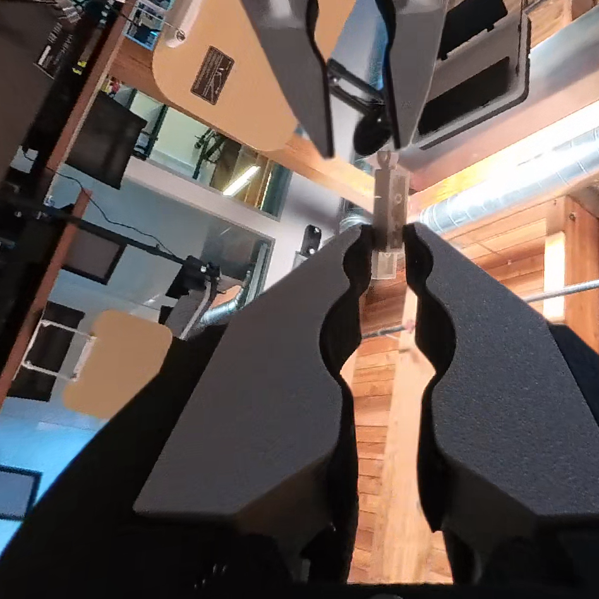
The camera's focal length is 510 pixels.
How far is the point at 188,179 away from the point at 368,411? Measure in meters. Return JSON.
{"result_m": 2.433}
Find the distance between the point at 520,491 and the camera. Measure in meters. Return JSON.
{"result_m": 0.063}
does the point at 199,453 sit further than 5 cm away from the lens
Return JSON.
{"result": true}
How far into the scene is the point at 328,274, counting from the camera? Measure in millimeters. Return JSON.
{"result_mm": 110}
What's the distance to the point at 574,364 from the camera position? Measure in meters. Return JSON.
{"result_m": 0.080}
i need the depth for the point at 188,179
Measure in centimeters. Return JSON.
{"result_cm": 433.5}
